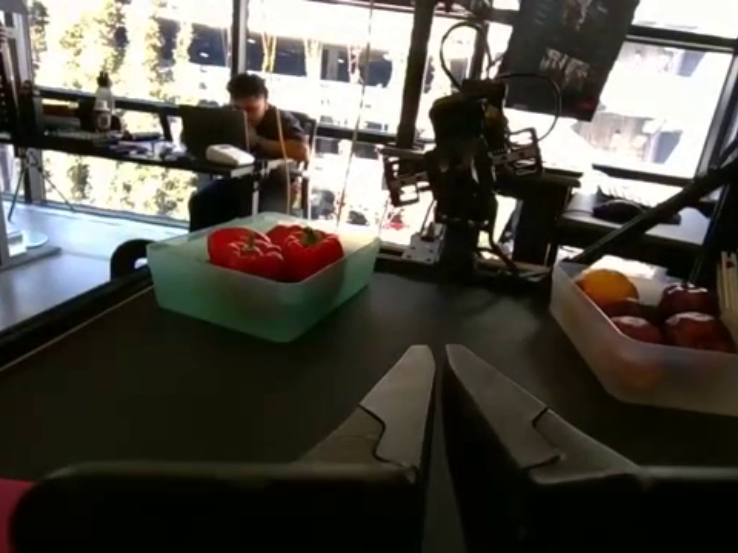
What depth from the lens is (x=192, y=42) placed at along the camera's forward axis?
3181mm

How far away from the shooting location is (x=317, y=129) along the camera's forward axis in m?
3.281

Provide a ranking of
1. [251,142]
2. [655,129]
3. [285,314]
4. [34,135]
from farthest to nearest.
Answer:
[655,129], [251,142], [34,135], [285,314]

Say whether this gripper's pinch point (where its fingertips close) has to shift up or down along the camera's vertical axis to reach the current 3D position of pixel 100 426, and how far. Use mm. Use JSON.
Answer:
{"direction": "down", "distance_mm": 83}

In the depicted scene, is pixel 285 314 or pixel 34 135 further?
pixel 34 135

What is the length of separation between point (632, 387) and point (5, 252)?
3.047 meters

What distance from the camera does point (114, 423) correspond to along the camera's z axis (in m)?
0.354

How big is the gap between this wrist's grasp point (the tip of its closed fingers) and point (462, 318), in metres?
0.516

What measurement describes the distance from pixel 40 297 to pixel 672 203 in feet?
8.425

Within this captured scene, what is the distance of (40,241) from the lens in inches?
116.77

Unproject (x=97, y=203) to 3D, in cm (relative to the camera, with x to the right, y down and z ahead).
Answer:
(-185.5, -50.0, 348.6)

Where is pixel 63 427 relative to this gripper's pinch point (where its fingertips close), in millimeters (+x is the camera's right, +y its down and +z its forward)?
(-221, 82, 234)

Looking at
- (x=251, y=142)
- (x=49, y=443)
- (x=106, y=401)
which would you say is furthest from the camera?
(x=251, y=142)

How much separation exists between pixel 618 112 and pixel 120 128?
9.227ft

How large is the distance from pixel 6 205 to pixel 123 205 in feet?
2.344

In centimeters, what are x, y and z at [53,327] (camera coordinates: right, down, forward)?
(-28.4, 4.7, 45.9)

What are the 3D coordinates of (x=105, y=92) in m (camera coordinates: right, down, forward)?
(-1.174, -0.820, 2.271)

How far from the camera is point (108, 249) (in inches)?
118.95

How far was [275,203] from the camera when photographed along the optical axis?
104.54 inches

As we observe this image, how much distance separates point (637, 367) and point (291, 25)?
3255 mm

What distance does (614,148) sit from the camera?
10.164ft

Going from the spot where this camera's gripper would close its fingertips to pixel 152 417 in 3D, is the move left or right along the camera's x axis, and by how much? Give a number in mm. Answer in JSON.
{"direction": "left", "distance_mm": 171}

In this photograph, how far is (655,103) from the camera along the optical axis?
3009 millimetres

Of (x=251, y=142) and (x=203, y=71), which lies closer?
(x=251, y=142)

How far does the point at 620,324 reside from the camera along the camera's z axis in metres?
0.493

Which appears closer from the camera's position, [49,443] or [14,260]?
[49,443]

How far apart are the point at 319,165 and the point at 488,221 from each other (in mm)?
2727
